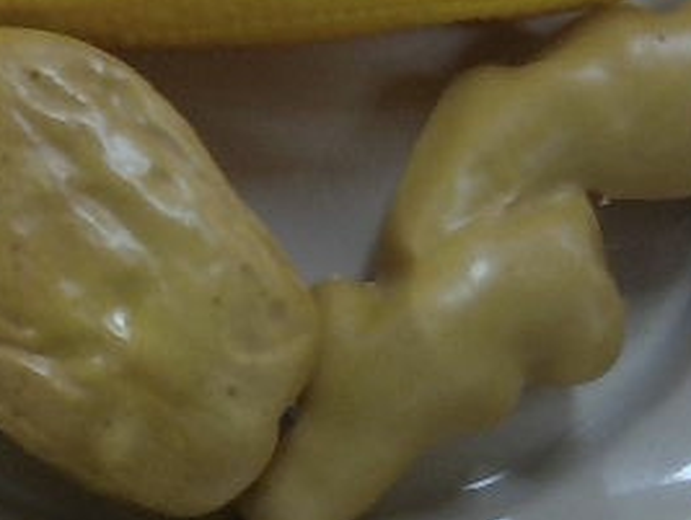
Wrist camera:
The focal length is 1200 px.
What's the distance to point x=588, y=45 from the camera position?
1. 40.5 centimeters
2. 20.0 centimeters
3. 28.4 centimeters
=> 2
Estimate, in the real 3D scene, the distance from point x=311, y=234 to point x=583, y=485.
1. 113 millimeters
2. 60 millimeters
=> 2
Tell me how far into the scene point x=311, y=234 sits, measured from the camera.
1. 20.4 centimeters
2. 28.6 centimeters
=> 1
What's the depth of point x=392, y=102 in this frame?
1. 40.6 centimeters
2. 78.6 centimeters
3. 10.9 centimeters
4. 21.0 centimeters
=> 4
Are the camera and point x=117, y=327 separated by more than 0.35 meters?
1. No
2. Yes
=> 1
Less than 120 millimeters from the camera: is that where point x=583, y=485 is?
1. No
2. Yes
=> 1
